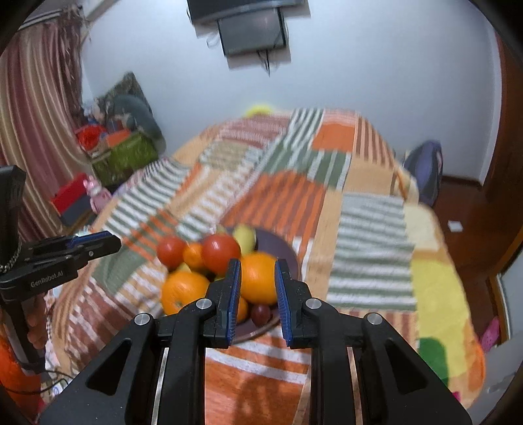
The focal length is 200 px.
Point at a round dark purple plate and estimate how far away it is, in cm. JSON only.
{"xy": [271, 244], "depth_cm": 29.4}
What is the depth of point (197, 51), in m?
1.001
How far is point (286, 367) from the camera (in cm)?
16.9
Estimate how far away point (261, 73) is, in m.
1.066
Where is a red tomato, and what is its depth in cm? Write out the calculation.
Position in the image: (220, 247)
Opposite edges: (205, 266), (232, 237)
Size in pixels = √((232 - 205)² + (266 - 237)²) = 40 px
Real size ≈ 4.7 cm
Distance = focal length × real size / size in pixels = 200 × 4.7 / 40 = 23.5 cm
